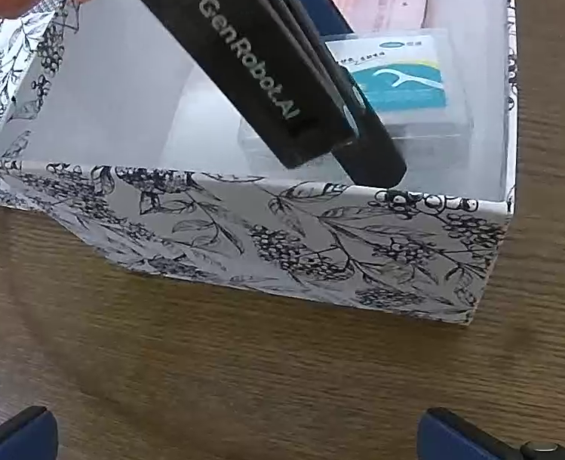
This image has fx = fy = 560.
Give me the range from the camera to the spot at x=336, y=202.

Roughly 5.0 in.

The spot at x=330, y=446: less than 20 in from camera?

Yes.

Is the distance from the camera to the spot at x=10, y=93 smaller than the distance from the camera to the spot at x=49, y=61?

No.

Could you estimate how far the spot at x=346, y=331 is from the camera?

Roughly 8.3 in.

